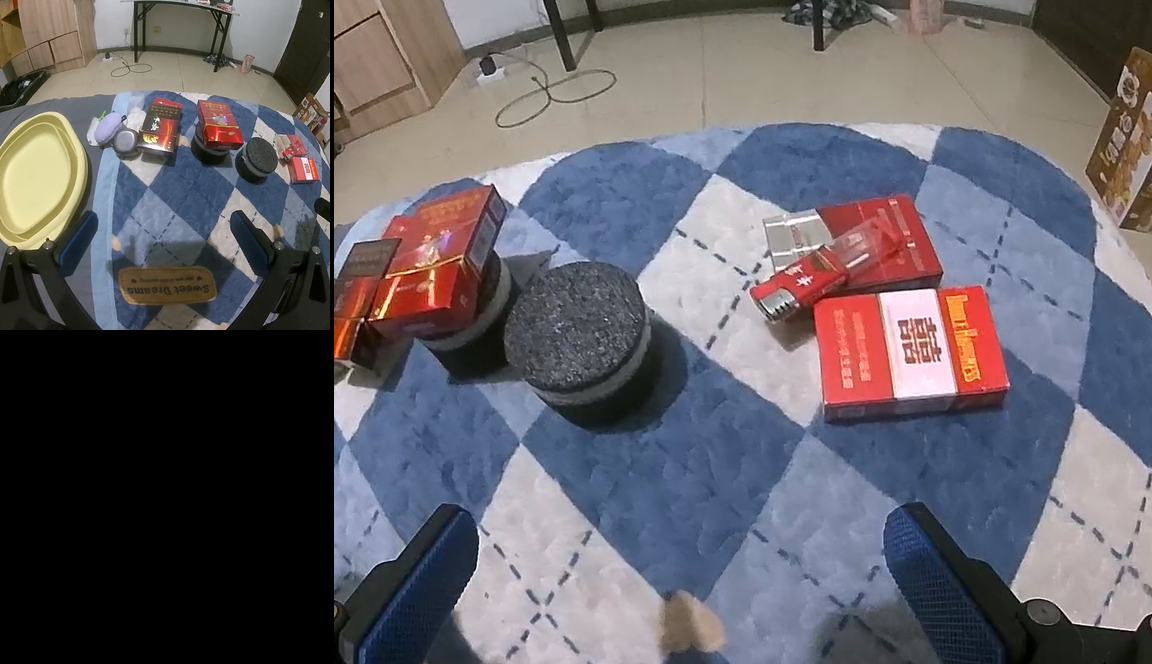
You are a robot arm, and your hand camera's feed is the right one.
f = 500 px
Seen from the camera, the spot at (x=788, y=20) lies at a depth of 1.7 metres.
The z-distance from the camera to the spot at (x=886, y=179) is 0.3 metres.
The distance from the camera to the spot at (x=466, y=423) is 0.3 metres.
